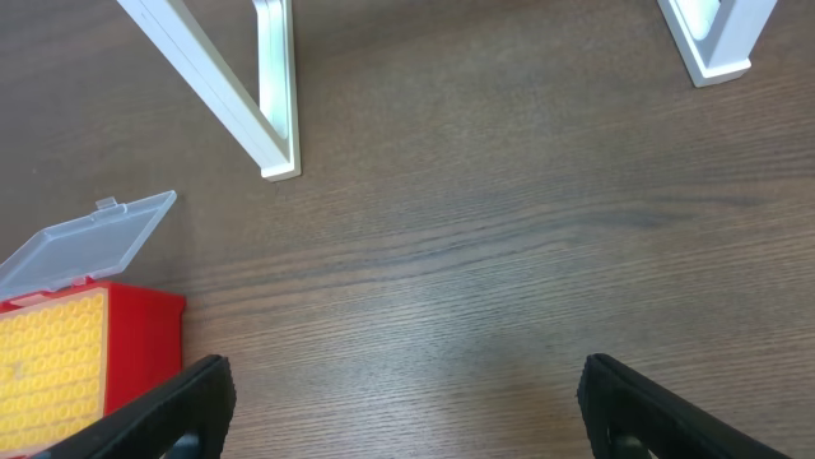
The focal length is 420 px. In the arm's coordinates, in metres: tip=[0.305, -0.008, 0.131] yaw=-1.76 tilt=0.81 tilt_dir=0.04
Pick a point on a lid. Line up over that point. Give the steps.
Lid: at (85, 247)
Going straight down, the gripper lands at: (467, 360)
Gap right in the image ≈ -0.287 m
Gap up in the image ≈ 0.074 m
Image right, in the arm's axes = (cos(yaw), sin(yaw)) = (cos(-1.76), sin(-1.76)) = (-0.188, -0.982)
Image up, in the arm's axes = (-sin(yaw), cos(yaw)) = (0.982, -0.188)
Move = gap right * image right + gap up * image up = -0.287 * (-0.188, -0.982) + 0.074 * (0.982, -0.188) = (0.127, 0.268) m
Goal = tip + move = (0.305, -0.008) + (0.127, 0.268) = (0.432, 0.260) m
Length of the move = sqrt(0.127^2 + 0.268^2) = 0.297 m
Lined up to begin with (within 0.02 m)? 0.297 >= 0.02, so no
